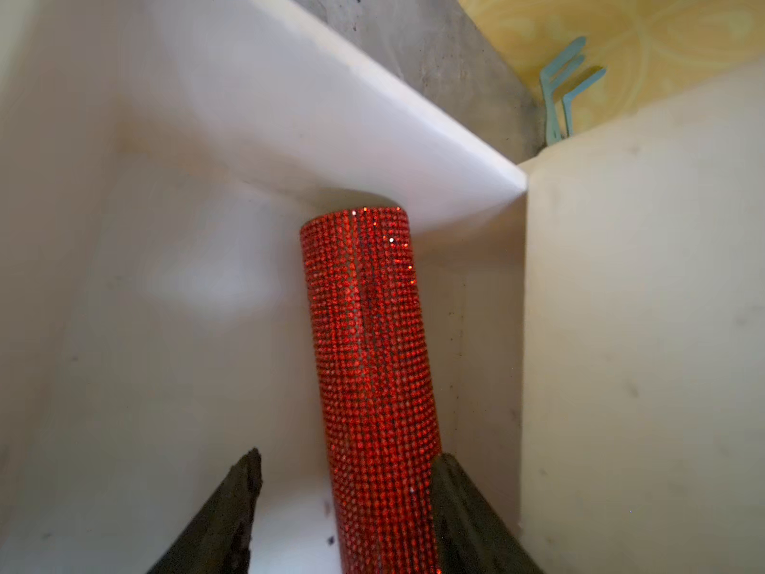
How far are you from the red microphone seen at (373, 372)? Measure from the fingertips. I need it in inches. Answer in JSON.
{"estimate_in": 1.1}
